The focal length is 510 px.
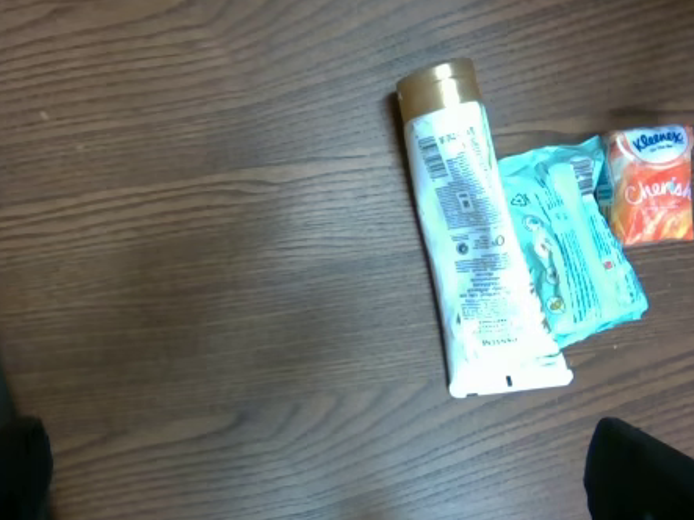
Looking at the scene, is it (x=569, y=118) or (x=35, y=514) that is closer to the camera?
(x=35, y=514)

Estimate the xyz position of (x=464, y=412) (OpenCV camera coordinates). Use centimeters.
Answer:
(8.1, 10.7, 36.1)

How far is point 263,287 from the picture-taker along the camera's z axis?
0.341 m

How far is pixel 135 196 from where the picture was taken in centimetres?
32.9

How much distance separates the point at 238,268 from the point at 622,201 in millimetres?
248

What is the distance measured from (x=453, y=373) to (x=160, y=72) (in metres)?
0.278

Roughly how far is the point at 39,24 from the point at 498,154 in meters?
0.314

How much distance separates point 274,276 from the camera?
34.2cm

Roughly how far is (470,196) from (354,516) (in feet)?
0.770

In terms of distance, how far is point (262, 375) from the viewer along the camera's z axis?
345 mm

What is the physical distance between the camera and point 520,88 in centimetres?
35.0

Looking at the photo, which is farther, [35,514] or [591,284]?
[591,284]

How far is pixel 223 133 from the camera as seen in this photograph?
332mm

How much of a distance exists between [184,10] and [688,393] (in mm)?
437

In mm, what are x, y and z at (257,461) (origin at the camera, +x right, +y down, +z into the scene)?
(-62, 140, 349)

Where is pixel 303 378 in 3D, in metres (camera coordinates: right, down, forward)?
(-0.031, 0.081, 0.348)

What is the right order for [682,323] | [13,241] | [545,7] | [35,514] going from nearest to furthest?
[35,514]
[13,241]
[545,7]
[682,323]

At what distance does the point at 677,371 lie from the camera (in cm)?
37.4

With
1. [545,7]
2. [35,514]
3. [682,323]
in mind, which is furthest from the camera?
[682,323]

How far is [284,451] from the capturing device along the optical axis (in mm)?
350

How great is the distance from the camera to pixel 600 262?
13.01 inches

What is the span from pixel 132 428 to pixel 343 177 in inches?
8.84
